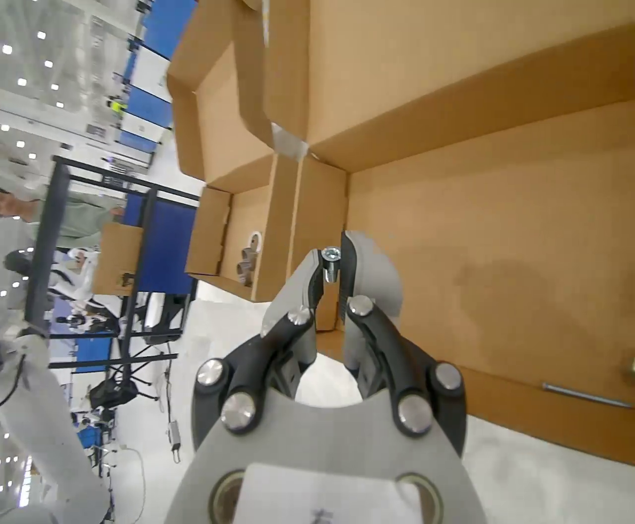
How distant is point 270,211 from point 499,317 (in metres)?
0.28

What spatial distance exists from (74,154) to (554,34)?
261.12 inches

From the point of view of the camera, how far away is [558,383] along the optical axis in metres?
0.15

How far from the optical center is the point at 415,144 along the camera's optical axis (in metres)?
0.24

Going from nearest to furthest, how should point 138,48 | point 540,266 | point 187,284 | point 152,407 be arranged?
point 540,266 < point 187,284 < point 152,407 < point 138,48

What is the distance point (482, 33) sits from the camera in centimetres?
15.4

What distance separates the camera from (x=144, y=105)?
3.98 meters

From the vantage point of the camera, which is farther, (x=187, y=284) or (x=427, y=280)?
(x=187, y=284)

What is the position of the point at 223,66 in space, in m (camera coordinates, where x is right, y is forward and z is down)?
(-0.185, 0.423, -0.333)

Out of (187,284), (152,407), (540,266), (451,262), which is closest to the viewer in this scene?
(540,266)

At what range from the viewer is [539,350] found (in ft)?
0.52

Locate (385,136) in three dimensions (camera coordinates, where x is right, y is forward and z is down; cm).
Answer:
(6.4, 24.4, -11.4)

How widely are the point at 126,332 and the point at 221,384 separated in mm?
1244

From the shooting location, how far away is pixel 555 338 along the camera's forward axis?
15.4 cm

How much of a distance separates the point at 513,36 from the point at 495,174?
3.82 inches

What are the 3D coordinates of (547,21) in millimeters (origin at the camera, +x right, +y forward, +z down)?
(134, 128, -135)

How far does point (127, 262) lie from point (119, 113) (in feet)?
16.55

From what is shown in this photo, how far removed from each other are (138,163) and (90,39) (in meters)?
2.11

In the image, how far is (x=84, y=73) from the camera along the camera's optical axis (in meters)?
3.56

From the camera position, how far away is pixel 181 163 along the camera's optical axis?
52.6 cm

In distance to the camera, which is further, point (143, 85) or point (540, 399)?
point (143, 85)

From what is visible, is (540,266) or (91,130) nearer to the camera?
(540,266)

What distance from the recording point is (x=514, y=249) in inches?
7.16
